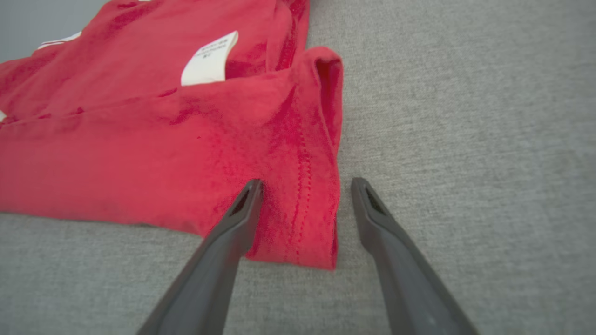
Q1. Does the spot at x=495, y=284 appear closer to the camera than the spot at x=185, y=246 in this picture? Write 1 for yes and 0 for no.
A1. 1

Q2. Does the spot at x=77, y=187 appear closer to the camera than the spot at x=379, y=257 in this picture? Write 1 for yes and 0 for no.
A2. 0

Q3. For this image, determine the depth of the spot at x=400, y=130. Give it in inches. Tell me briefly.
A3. Somewhere near 4.2 inches.

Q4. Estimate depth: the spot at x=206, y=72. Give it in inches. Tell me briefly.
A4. 4.6 inches.

